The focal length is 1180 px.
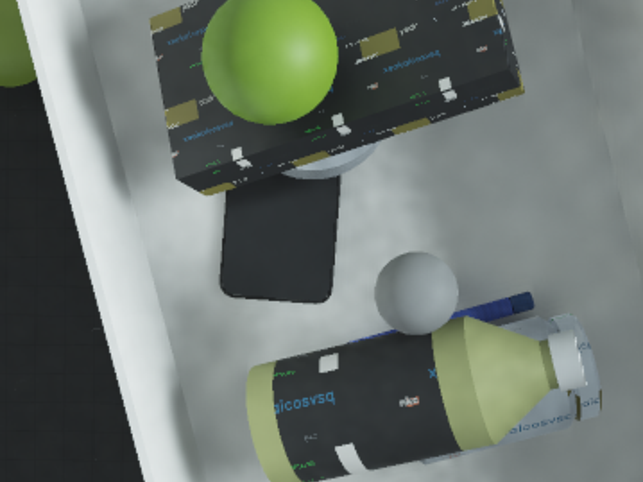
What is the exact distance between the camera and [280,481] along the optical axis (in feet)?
2.03

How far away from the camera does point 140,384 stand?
593mm

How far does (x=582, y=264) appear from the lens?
0.73 m

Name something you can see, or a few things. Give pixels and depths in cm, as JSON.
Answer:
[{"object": "ball", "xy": [269, 54], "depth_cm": 55.4}, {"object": "bottle", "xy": [400, 398], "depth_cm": 59.2}, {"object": "box", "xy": [391, 51], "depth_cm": 60.1}]

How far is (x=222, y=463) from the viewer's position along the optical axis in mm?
726
